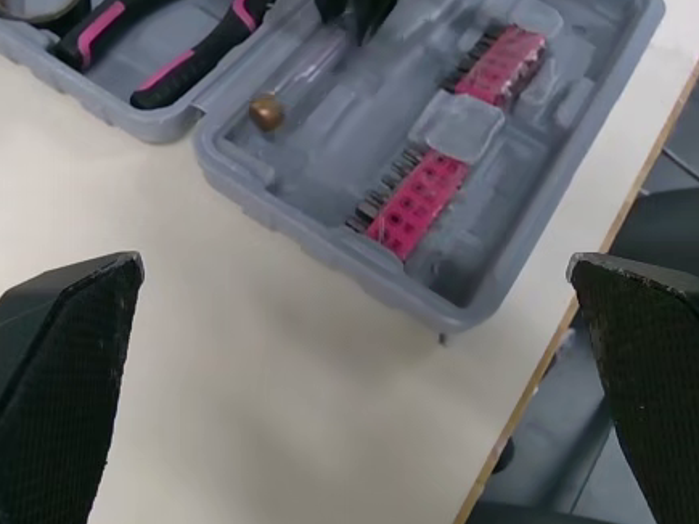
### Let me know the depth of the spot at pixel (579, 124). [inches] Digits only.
9.9

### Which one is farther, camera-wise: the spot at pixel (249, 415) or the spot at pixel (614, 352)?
spot at pixel (249, 415)

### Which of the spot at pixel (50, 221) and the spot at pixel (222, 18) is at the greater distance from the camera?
spot at pixel (222, 18)

